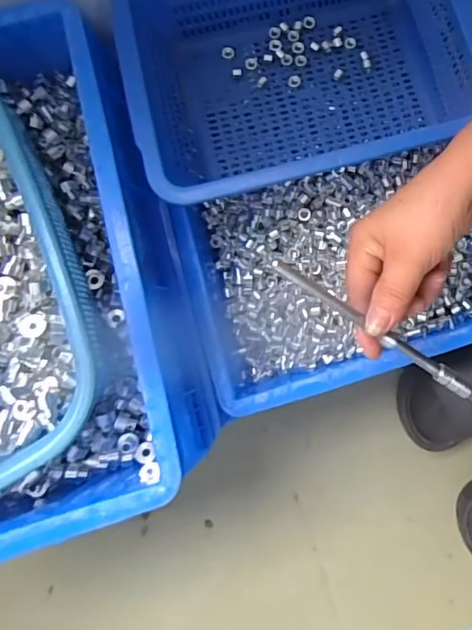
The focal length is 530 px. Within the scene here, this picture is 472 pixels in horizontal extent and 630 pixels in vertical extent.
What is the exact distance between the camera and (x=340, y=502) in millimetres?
696

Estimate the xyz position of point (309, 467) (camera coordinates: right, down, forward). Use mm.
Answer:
(104, 182, 703)

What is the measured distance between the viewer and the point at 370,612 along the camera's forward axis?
69.2cm

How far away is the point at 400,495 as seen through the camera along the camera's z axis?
2.219 feet

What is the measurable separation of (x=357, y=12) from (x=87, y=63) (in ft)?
0.914

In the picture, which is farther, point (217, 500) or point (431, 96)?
point (217, 500)

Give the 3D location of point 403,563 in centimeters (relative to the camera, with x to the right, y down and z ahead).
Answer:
(21.6, 29.3, 68.2)

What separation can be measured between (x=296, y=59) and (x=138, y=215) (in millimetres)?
227

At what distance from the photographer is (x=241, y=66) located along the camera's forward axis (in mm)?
522

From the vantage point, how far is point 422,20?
17.66 inches

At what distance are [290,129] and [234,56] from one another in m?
0.099

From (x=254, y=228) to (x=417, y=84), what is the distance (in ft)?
0.737

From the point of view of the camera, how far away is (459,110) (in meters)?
0.432

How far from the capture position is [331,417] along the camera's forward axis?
0.689m

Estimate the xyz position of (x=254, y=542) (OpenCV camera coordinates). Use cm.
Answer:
(3.9, 26.7, 72.6)

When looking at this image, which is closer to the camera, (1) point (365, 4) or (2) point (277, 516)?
(1) point (365, 4)

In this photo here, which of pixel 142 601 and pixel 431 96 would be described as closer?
pixel 431 96

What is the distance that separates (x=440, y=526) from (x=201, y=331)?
1.313 ft

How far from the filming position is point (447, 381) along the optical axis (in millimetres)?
354

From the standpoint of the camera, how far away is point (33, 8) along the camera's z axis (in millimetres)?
439

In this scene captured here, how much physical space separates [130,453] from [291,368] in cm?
15.3
